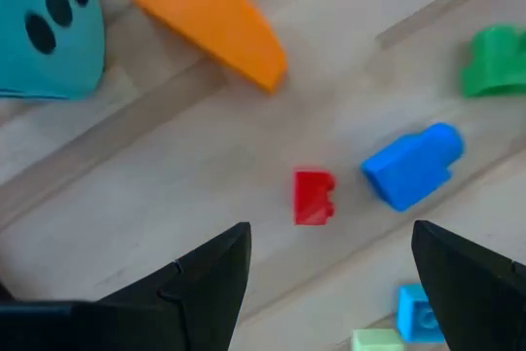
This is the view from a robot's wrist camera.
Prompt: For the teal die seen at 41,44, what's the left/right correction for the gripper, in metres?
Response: 0.132 metres to the left

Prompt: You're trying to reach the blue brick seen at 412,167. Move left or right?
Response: Right

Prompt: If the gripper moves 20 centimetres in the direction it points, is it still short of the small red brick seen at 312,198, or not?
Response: No

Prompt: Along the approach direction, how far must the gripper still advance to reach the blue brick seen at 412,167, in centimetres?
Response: Roughly 8.1 centimetres

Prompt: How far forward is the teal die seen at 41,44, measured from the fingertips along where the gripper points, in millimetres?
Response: Roughly 58 millimetres

